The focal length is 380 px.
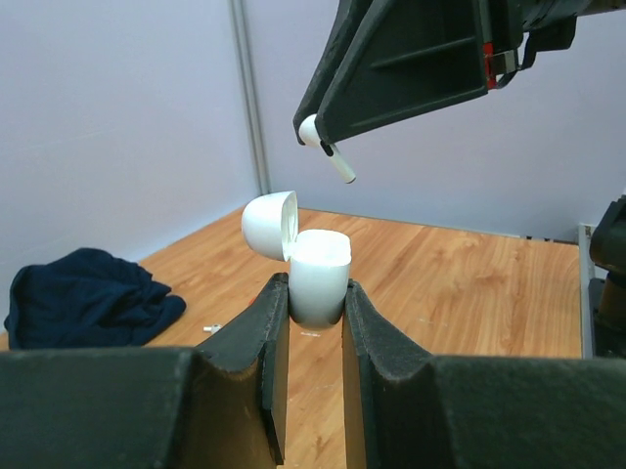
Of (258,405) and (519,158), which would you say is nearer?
(258,405)

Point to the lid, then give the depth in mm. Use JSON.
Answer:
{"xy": [269, 223], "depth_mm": 122}

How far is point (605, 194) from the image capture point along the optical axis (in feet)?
2.183

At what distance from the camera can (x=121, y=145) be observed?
2.252ft

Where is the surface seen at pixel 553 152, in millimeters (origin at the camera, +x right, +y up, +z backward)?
(420, 153, -679)

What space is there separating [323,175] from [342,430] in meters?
0.681

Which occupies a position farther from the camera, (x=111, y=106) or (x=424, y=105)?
(x=111, y=106)

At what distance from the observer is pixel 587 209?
688mm

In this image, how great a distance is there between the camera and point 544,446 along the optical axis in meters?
0.029

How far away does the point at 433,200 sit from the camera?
83.0 centimetres

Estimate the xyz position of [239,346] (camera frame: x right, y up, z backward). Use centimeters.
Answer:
(-1.7, -2.3, -8.0)

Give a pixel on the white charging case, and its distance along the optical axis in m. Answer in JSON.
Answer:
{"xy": [320, 281], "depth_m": 0.119}

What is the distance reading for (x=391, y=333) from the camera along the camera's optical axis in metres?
0.090

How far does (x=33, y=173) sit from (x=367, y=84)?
0.616 meters

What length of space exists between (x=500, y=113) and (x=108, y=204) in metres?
0.732

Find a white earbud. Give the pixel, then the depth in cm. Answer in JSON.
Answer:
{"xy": [311, 130], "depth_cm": 16.3}

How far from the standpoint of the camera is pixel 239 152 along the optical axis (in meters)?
0.956

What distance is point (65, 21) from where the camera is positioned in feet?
1.885

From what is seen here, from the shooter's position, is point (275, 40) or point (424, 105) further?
point (275, 40)

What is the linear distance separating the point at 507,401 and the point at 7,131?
2.307 ft
